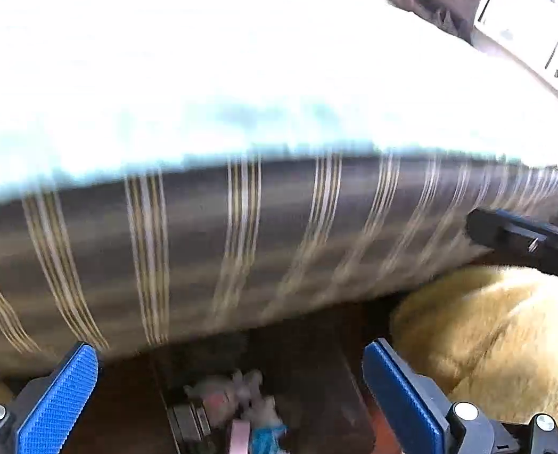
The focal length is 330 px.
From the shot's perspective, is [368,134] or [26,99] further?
[368,134]

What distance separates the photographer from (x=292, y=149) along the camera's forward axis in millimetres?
134

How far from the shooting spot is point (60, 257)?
0.11 metres

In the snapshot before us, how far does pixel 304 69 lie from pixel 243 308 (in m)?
0.14

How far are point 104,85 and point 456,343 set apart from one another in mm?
458

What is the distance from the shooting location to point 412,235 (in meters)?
0.21

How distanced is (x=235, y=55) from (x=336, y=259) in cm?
12.2

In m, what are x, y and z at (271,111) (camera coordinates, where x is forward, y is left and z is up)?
(0.128, 0.002, 0.047)

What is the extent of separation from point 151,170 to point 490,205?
270 millimetres

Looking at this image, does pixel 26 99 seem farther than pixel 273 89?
No

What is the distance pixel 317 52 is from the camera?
16.1 cm

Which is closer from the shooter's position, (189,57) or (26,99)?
(26,99)

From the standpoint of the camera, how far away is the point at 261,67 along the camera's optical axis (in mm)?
133

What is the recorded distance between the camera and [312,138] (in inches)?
5.40

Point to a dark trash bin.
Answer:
(316, 377)

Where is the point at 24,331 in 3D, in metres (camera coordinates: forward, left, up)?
(0.122, 0.127, -0.051)

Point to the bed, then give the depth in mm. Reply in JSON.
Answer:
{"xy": [178, 120], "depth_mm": 111}

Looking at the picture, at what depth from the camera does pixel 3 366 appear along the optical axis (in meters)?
0.14

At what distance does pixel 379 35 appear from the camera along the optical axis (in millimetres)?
262
